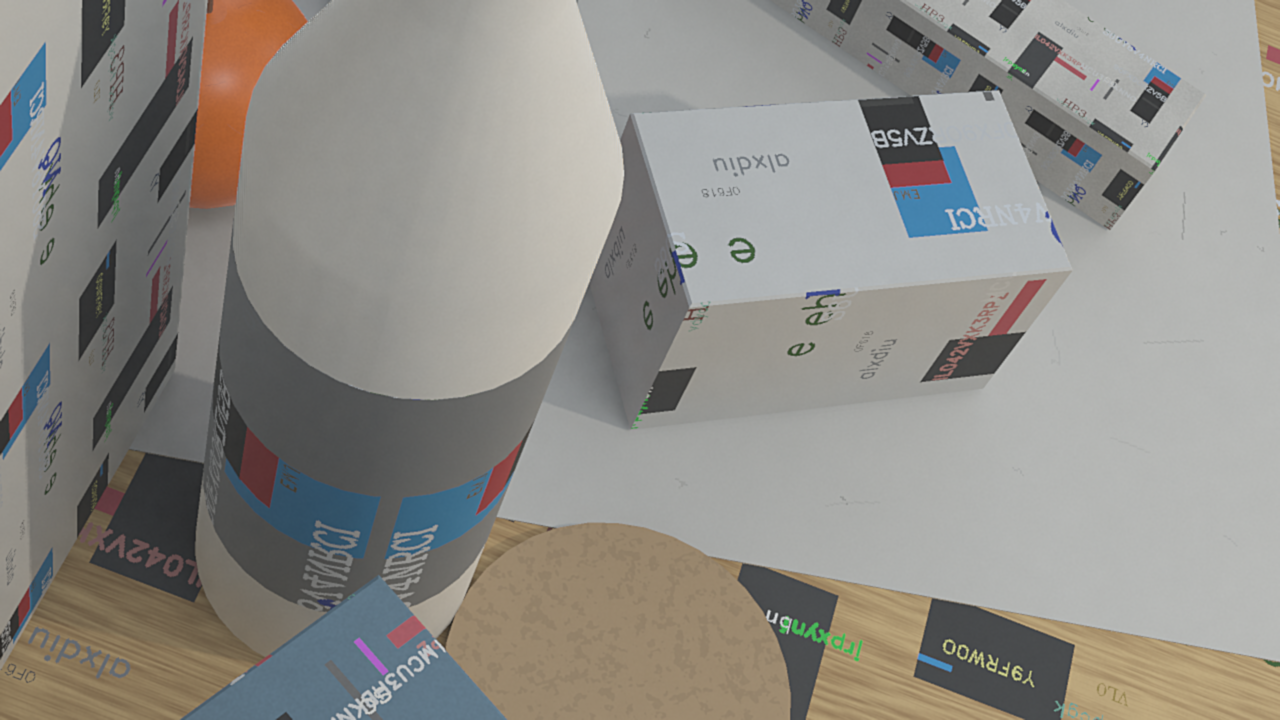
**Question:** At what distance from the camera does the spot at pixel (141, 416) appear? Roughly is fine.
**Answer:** 56 centimetres

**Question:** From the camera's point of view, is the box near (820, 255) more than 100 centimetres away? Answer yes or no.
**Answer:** No

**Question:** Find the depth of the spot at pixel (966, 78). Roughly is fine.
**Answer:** 67 centimetres

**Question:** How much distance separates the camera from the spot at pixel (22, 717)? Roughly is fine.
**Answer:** 51 centimetres

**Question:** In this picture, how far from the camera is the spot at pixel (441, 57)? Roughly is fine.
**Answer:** 36 centimetres

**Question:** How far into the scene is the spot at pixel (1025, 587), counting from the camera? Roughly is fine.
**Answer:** 60 centimetres

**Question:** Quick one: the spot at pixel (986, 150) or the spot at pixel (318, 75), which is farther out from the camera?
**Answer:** The spot at pixel (986, 150)

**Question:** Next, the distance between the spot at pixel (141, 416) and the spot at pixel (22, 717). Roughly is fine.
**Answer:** 9 centimetres

